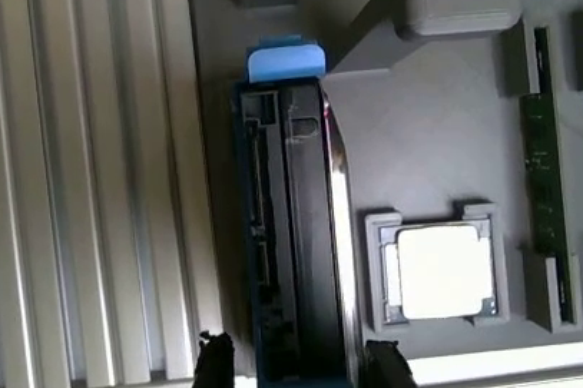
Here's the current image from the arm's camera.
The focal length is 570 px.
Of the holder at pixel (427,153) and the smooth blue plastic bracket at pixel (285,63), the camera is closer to the smooth blue plastic bracket.
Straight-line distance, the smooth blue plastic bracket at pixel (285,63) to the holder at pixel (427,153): 17.6 centimeters.
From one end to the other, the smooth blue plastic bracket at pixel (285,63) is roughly 1.6 centimeters.
